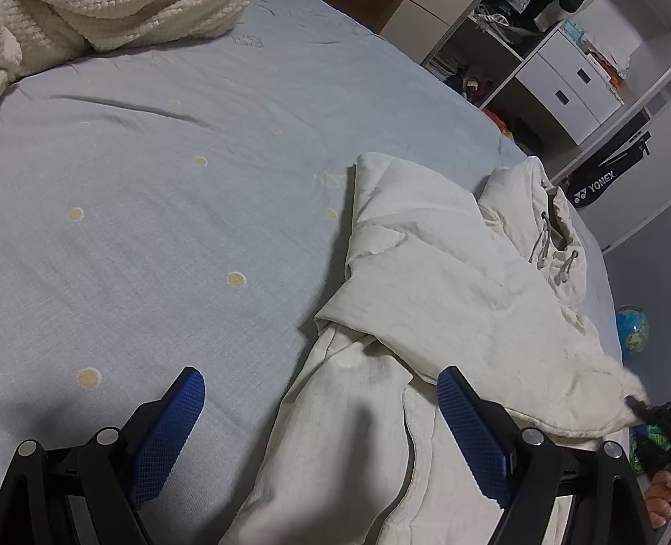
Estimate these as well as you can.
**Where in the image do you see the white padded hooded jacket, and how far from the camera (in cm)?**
(426,284), 20 centimeters

